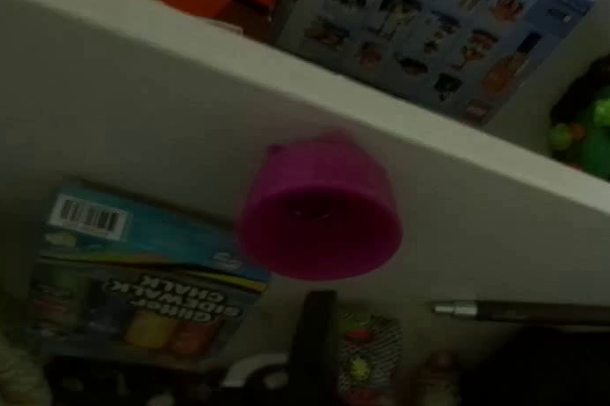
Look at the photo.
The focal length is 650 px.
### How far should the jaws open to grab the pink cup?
59mm

